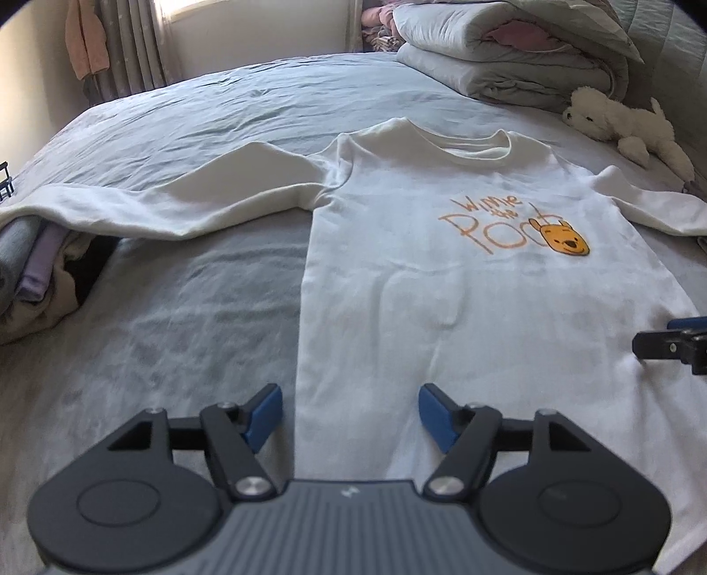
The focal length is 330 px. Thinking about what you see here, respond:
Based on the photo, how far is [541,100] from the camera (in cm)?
53.1

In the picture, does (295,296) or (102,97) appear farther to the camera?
(102,97)

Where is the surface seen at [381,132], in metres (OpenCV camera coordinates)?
(0.036, -0.199, 0.329)

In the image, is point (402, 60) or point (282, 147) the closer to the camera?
point (282, 147)

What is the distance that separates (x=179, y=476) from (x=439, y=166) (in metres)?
0.345

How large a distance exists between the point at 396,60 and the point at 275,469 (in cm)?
122.7

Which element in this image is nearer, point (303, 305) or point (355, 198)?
point (303, 305)

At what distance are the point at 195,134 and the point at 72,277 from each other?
376mm

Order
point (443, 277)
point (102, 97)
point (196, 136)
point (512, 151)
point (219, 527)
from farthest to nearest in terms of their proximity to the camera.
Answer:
1. point (102, 97)
2. point (196, 136)
3. point (512, 151)
4. point (443, 277)
5. point (219, 527)

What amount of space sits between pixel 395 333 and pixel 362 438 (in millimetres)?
60

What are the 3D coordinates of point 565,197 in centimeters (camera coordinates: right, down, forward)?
(23.2, -12.1, 28.1)

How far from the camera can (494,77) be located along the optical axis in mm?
511

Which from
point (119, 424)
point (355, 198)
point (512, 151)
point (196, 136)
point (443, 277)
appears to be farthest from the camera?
point (196, 136)

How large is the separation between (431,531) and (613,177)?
46.9 cm

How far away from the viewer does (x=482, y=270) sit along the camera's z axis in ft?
0.668

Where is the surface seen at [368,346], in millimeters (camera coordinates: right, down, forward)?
(11, 19, 174)

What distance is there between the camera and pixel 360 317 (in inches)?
7.35

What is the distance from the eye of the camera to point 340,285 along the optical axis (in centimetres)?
20.4

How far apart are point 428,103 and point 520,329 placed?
0.497 metres

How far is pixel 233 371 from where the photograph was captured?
0.563ft

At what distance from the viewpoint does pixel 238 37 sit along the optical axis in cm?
157.2

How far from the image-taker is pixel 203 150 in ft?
1.289

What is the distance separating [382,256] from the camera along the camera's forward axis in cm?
22.1
